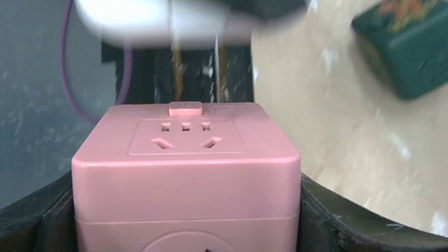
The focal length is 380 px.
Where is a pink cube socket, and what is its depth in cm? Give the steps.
Pixel: (186, 168)
Edges: (74, 201), (299, 201)
Apparent size = 299 - 74 = 225 px
Physical size ~ 5.7 cm
Distance from the camera = focal length * physical size / apparent size = 380 * 5.7 / 225 = 9.6 cm
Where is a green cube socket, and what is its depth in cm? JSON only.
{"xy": [409, 30], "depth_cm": 24.4}
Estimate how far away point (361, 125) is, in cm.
31.7
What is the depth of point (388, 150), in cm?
30.7
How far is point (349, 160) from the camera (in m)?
0.32
